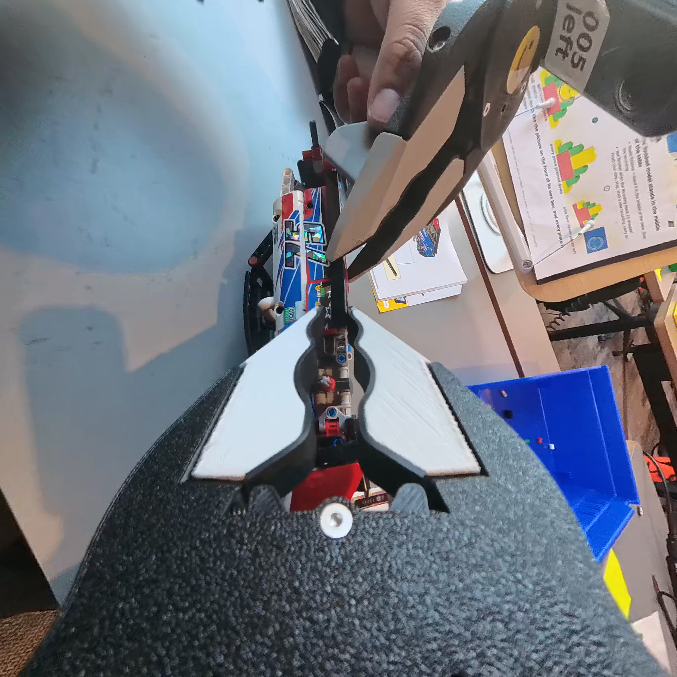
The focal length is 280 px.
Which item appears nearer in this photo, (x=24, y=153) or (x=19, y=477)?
(x=19, y=477)

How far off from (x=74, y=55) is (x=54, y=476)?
29.4 cm

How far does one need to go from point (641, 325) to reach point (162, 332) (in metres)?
2.117

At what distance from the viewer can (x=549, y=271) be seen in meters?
0.423

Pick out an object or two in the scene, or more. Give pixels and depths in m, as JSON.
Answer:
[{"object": "thin black panel", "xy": [339, 289], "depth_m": 0.157}, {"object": "blue bin", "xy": [571, 458], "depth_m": 0.489}]

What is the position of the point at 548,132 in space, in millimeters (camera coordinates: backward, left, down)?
(-385, -285, -279)

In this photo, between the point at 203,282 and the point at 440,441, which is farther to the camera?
the point at 203,282

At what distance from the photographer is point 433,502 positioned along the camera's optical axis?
6.1 cm

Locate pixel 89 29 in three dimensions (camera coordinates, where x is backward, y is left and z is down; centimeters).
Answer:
(-21.8, 19.1, -23.7)

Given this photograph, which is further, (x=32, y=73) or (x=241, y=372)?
(x=32, y=73)

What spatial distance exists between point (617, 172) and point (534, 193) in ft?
0.309

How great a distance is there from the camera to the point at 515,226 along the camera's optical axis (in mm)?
412

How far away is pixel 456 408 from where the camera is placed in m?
0.080

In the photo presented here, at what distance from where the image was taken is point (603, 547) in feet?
1.097

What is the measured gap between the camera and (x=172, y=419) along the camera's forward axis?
0.670ft

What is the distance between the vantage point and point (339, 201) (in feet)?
0.576

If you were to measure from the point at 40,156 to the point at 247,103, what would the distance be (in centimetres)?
18.4

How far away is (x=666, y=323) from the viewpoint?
121.6cm
